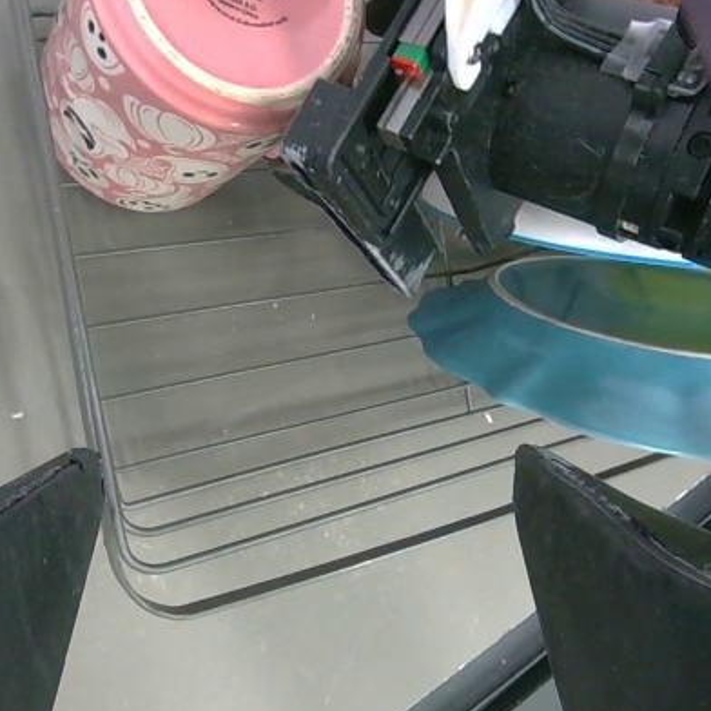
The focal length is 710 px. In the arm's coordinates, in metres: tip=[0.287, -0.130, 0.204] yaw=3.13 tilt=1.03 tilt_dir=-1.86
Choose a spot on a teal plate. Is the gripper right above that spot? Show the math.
Teal plate: pixel (699, 363)
Where the gripper would land: (135, 453)
Offset right in the image ≈ 0.160 m
Offset up in the image ≈ 0.031 m
Image right, in the arm's axes = (cos(yaw), sin(yaw)) = (cos(3.13), sin(3.13)) = (-1.000, 0.012)
Image up, in the arm's axes = (-sin(yaw), cos(yaw)) = (-0.012, -1.000)
Move = offset right × image right + offset up × image up = 0.160 × (-1.000, 0.012) + 0.031 × (-0.012, -1.000) = (-0.160, -0.029) m
Goal = tip + move = (0.287, -0.130) + (-0.160, -0.029) = (0.127, -0.159) m
Length of the move = √((-0.160)² + (-0.029)²) = 0.163 m
Lined up (within 0.02 m)? 0.163 ≥ 0.02, so no
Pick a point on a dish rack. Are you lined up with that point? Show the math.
Dish rack: pixel (283, 439)
Where the gripper would land: (135, 453)
Offset right in the image ≈ 0.073 m
Offset up in the image ≈ 0.006 m
Image right, in the arm's axes = (cos(yaw), sin(yaw)) = (cos(3.13), sin(3.13)) = (-1.000, 0.012)
Image up, in the arm's axes = (-sin(yaw), cos(yaw)) = (-0.012, -1.000)
Move = offset right × image right + offset up × image up = 0.073 × (-1.000, 0.012) + 0.006 × (-0.012, -1.000) = (-0.073, -0.005) m
Goal = tip + move = (0.287, -0.130) + (-0.073, -0.005) = (0.214, -0.135) m
Length of the move = √((-0.073)² + (-0.005)²) = 0.073 m
Lined up (within 0.02 m)? 0.073 ≥ 0.02, so no
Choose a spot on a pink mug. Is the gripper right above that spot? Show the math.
Pink mug: pixel (187, 49)
Where the gripper would land: (135, 453)
Offset right in the image ≈ -0.015 m, after correcting for the viewing angle (in raw pixels, the point is right of the landing spot)
Offset up in the image ≈ 0.111 m
Image right, in the arm's axes = (cos(yaw), sin(yaw)) = (cos(3.13), sin(3.13)) = (-1.000, 0.012)
Image up, in the arm's axes = (-sin(yaw), cos(yaw)) = (-0.012, -1.000)
Move = offset right × image right + offset up × image up = -0.015 × (-1.000, 0.012) + 0.111 × (-0.012, -1.000) = (0.014, -0.111) m
Goal = tip + move = (0.287, -0.130) + (0.014, -0.111) = (0.301, -0.241) m
Length of the move = √(0.014² + (-0.111)²) = 0.112 m
Lined up (within 0.02 m)? 0.112 ≥ 0.02, so no
